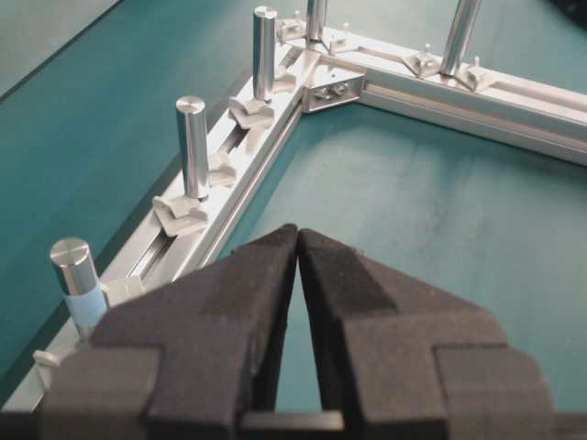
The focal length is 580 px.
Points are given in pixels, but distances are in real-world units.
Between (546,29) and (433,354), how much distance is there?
0.459 m

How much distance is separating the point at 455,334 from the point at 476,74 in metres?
0.299

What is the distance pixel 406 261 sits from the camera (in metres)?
0.288

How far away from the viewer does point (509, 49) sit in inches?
17.04

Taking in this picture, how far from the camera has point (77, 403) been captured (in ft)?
0.213

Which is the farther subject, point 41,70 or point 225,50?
point 225,50

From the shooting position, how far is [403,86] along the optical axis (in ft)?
1.166

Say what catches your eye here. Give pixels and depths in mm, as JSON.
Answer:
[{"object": "upright pegs", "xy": [193, 148], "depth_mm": 244}]

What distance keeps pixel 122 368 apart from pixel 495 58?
1.361 feet

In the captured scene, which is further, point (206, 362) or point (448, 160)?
point (448, 160)

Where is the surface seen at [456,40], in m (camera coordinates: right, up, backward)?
(0.099, 0.101, -0.334)

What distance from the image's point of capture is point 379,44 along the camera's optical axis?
370 mm

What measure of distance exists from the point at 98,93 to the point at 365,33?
7.82 inches

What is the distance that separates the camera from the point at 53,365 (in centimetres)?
20.2

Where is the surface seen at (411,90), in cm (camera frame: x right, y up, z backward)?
(7.8, 7.7, -35.6)

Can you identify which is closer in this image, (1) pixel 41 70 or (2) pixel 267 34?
(2) pixel 267 34

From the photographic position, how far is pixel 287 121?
0.336 metres

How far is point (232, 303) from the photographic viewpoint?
0.086 meters
